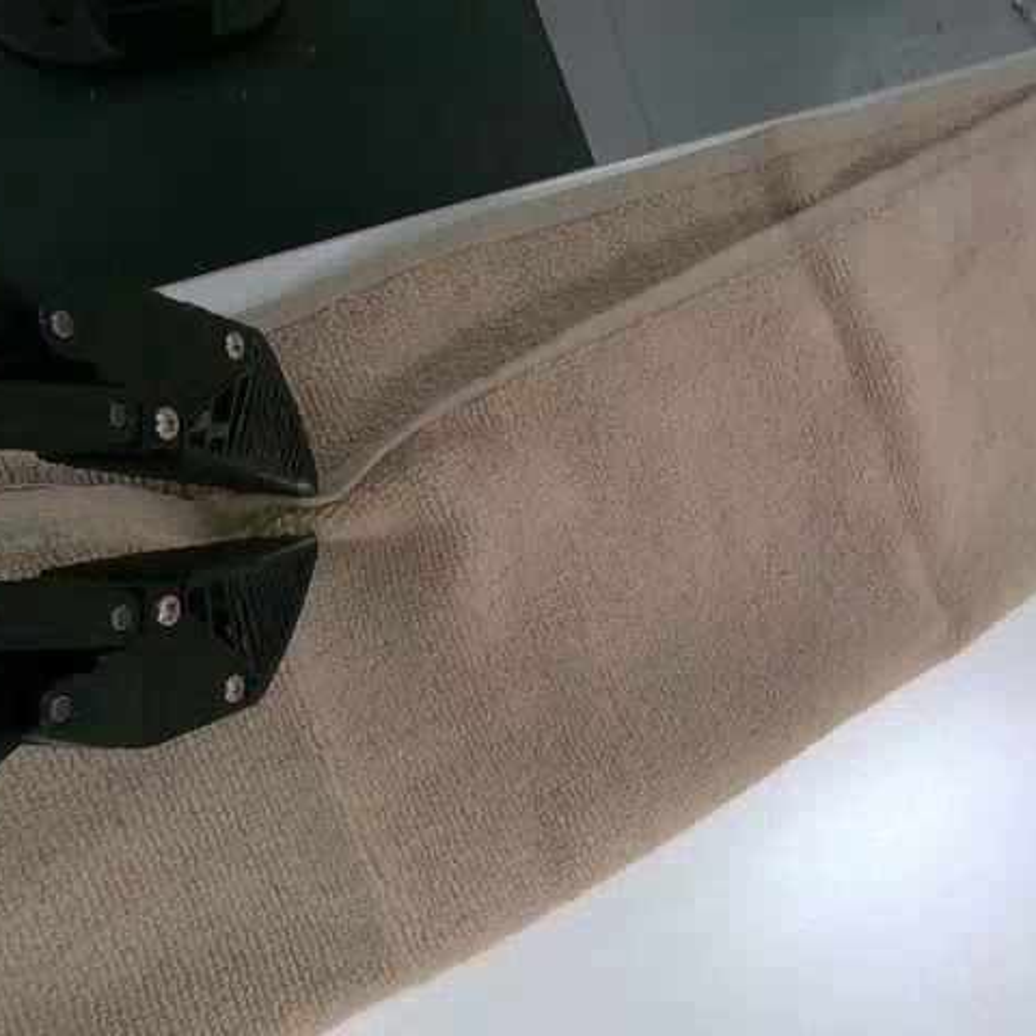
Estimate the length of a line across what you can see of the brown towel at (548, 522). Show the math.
True size ≈ 17.7 cm
Edges: (424, 242), (683, 826)
Size in the image = √((683 − 424)² + (826 − 242)²) = 639 px
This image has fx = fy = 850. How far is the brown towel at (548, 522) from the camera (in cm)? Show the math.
Depth = focal length × true size ÷ size in the image = 850 × 17.7 ÷ 639 = 23.5 cm
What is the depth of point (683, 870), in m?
0.259
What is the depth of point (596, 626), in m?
0.237
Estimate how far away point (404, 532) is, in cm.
21.4
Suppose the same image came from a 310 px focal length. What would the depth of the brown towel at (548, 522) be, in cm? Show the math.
Depth = focal length × true size ÷ size in the image = 310 × 17.7 ÷ 639 = 8.6 cm
